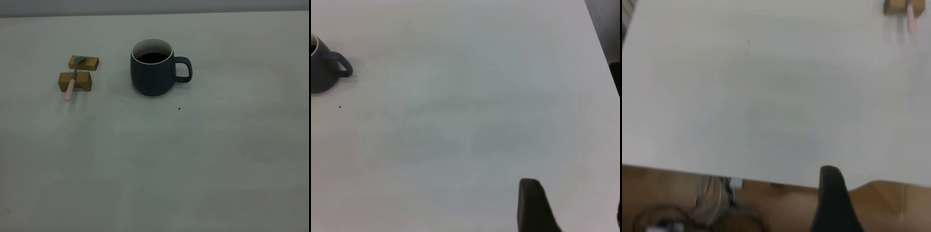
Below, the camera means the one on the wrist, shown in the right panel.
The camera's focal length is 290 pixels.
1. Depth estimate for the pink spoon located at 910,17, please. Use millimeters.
505mm, roughly.
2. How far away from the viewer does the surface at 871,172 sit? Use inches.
It's about 18.5in away.
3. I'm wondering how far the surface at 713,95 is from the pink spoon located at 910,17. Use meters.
0.360m or so.
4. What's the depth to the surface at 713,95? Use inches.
19.8in from the camera.
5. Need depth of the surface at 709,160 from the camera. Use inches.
I'd estimate 18.7in.
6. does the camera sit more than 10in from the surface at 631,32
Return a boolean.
true
